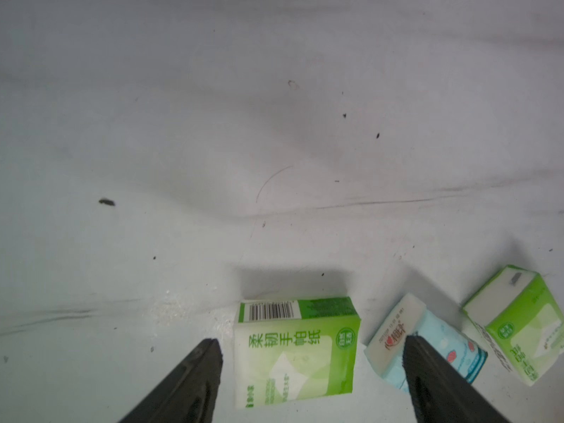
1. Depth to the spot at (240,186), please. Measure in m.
I'd estimate 0.139 m.
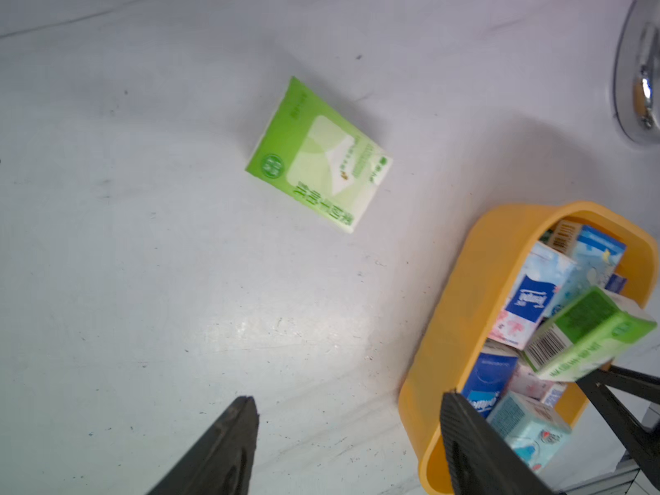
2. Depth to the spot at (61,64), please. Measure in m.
I'd estimate 0.137 m.
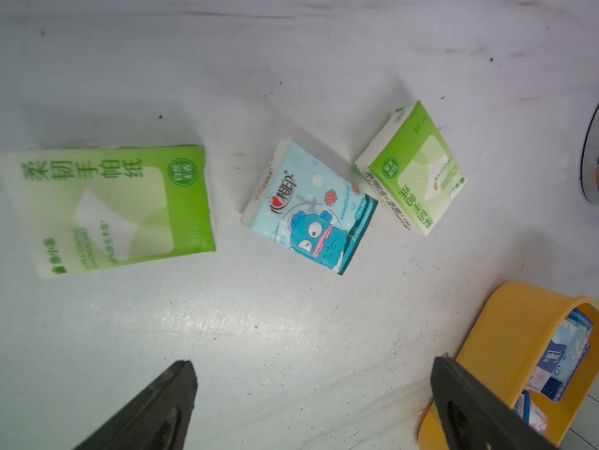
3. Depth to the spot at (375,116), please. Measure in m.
I'd estimate 0.177 m.
